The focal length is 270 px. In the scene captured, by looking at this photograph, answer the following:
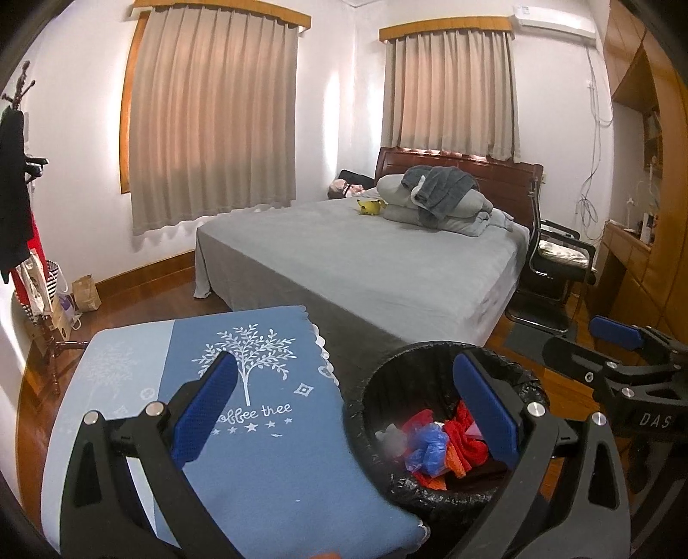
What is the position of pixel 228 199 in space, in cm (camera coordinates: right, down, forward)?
(-105.7, -73.7, 210.8)

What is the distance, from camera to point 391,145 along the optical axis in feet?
8.70

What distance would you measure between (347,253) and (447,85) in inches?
89.04

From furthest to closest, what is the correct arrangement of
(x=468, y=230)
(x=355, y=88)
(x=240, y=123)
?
(x=355, y=88), (x=240, y=123), (x=468, y=230)

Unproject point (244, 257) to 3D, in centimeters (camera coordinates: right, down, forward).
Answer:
(-47.7, -11.6, 117.1)

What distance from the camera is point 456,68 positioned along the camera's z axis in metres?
1.83

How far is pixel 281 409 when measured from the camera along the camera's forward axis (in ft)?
1.20

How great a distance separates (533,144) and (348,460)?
2.66 m

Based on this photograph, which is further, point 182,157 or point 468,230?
point 182,157

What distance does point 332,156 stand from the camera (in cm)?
296.9

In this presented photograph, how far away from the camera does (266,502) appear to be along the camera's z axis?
22.4 centimetres

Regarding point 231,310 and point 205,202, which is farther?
point 205,202

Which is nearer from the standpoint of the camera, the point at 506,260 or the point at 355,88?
the point at 506,260

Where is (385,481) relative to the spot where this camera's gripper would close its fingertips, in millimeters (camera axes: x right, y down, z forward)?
(46, 201, 115)

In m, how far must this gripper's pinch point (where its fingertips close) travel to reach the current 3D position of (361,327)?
0.62

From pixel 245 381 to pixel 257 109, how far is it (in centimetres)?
244.9

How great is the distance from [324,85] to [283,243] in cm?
244.8

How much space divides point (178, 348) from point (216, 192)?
1.95 metres

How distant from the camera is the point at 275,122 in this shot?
2.16 m

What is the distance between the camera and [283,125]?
7.265 ft

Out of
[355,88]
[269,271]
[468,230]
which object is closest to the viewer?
[269,271]

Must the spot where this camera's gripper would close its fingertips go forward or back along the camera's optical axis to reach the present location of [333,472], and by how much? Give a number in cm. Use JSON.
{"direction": "forward", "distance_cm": 14.4}

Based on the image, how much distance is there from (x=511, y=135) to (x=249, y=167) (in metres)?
2.45

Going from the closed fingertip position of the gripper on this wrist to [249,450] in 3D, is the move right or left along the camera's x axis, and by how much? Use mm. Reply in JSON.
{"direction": "left", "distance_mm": 133}

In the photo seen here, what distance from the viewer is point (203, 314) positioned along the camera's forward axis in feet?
4.91

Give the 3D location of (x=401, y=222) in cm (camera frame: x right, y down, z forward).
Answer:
(37.7, -41.1, 175.6)

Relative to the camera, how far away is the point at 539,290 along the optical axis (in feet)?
5.60
